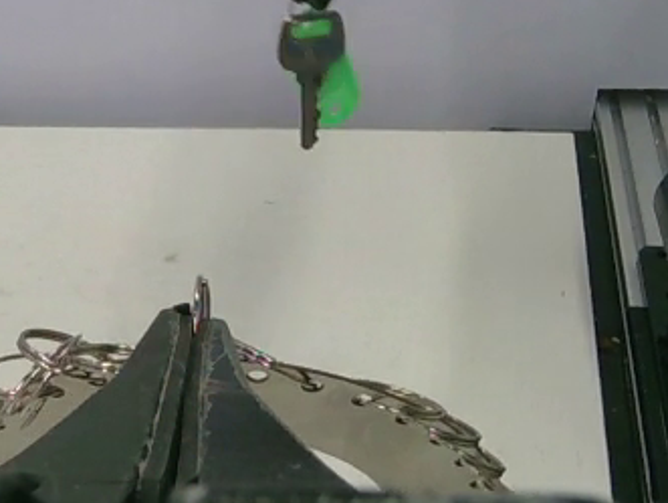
Who's farther from the camera here, the green key at (323, 81) or the surface at (37, 194)? Answer: The surface at (37, 194)
Can you tell me whether the surface at (315, 346) or the surface at (103, 411) is closer to the camera? Answer: The surface at (103, 411)
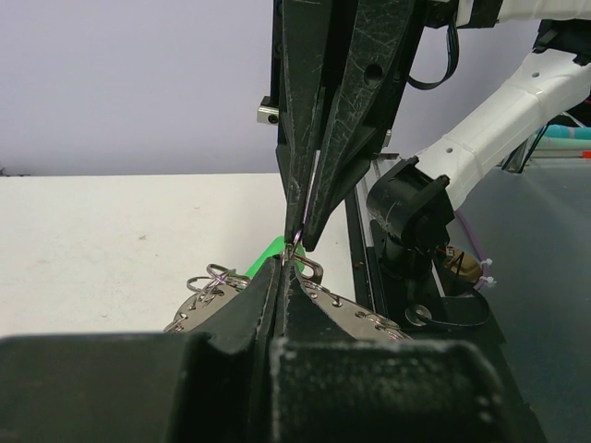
Who's farther from the camera here, the surface at (384, 333) or the surface at (536, 256)? Answer: The surface at (536, 256)
Can you tell me whether the surface at (540, 347) or the surface at (126, 149) is closer to the camera? Answer: The surface at (540, 347)
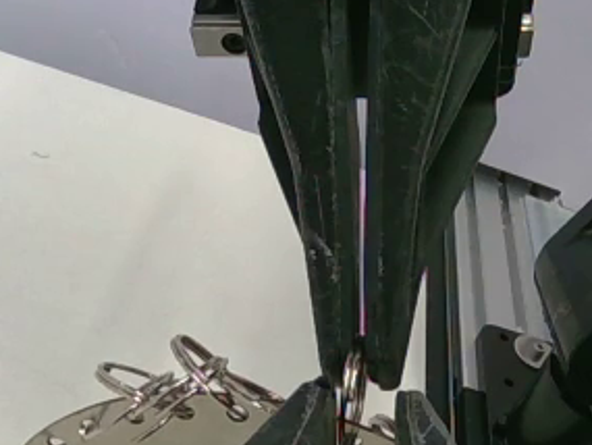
Who's farther from the camera here, the surface at (17, 385) or the surface at (339, 358)? Answer: The surface at (17, 385)
Can you tell me whether the surface at (428, 50) or the surface at (104, 117) is closer to the camera? Answer: The surface at (428, 50)
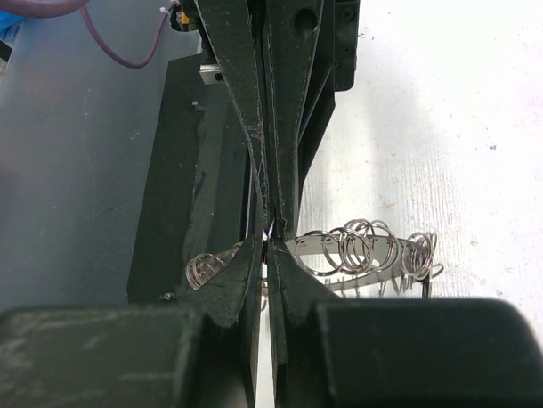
Who's farther from the camera here, the surface at (87, 229) or the surface at (93, 101)? Answer: The surface at (93, 101)
Can you tell me whether the surface at (40, 157) or the surface at (284, 141) is closer to the camera? Answer: The surface at (284, 141)
